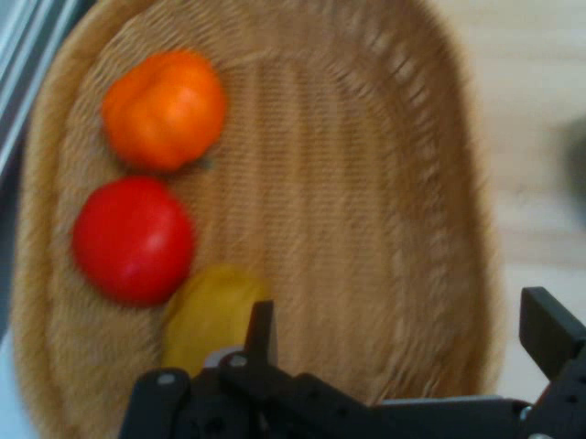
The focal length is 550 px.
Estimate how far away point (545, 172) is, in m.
0.342
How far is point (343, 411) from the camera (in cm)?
10.5
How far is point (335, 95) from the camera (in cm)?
37.7
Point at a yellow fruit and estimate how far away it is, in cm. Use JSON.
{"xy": [208, 310], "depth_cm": 30.5}
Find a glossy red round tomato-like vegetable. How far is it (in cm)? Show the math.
Position in the image: (133, 235)
Opposite edges: (89, 196), (179, 285)
Size in pixels = sqrt((179 - 89)**2 + (285 - 196)**2) = 127 px
Actual size ~ 7.4 cm
Distance from the camera = focal length * actual size / size in pixels = 550 * 7.4 / 127 = 32.0 cm
